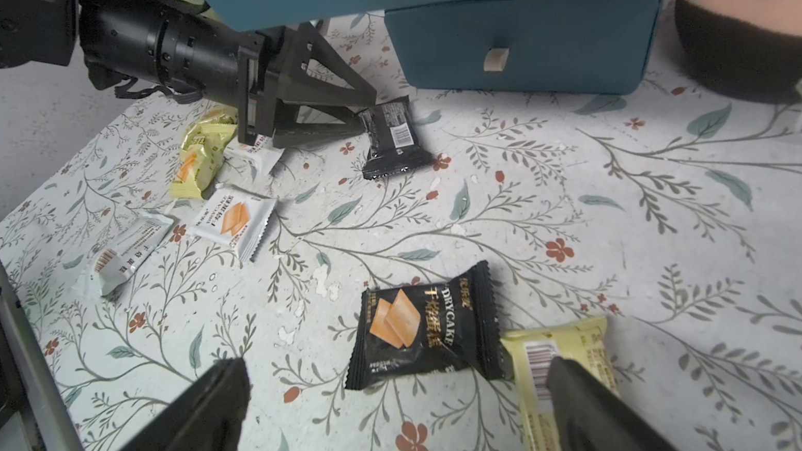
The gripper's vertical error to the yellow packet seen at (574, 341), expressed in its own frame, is 44 millimeters down.
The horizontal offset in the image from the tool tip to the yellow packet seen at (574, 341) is 81 millimeters right.
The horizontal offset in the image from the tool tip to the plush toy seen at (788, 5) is 187 millimeters right.
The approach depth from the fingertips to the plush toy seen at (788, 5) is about 123 millimeters.
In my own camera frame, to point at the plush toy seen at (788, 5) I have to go up.
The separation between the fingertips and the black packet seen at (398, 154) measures 192 millimeters.
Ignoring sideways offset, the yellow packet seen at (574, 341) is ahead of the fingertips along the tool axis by 51 millimeters.
